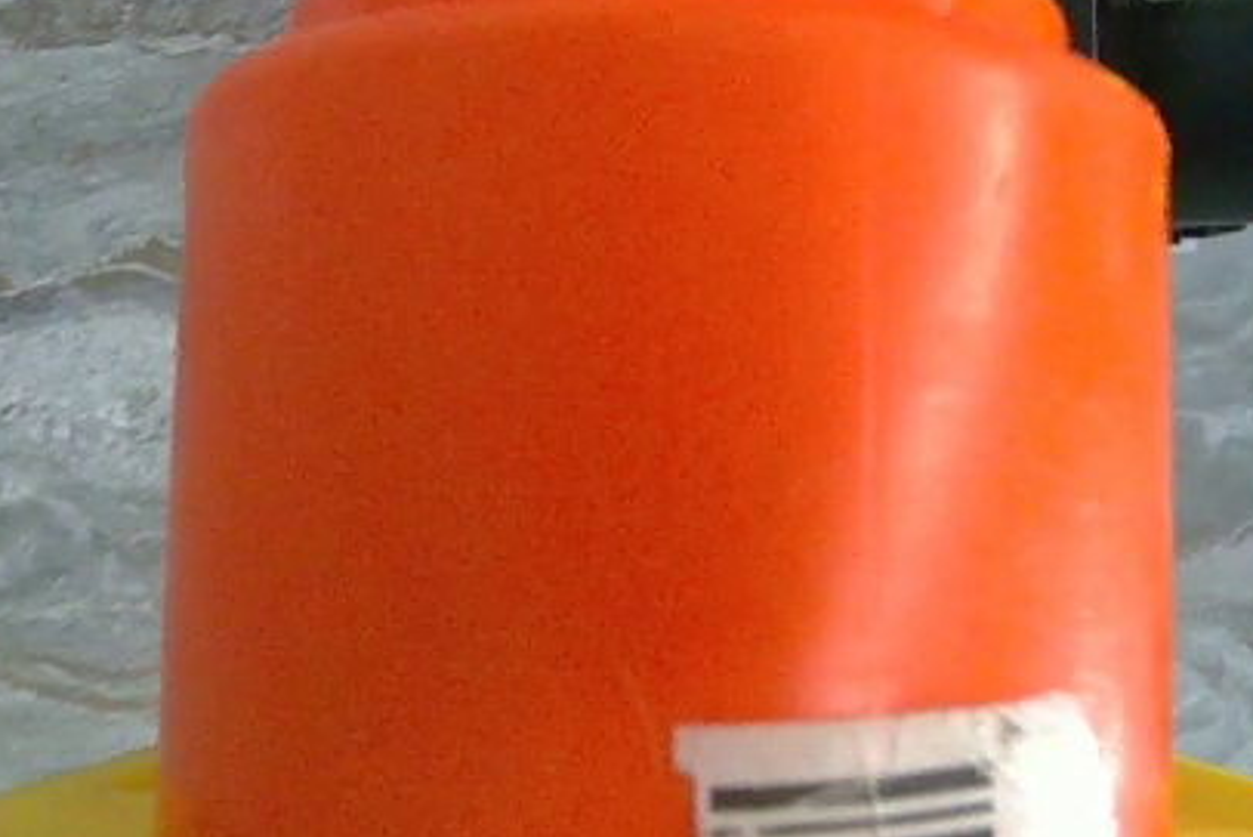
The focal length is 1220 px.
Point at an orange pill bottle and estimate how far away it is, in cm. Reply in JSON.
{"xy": [668, 393], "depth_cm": 4.7}
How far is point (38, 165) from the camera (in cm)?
32.8
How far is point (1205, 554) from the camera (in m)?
0.40
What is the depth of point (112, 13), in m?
0.37
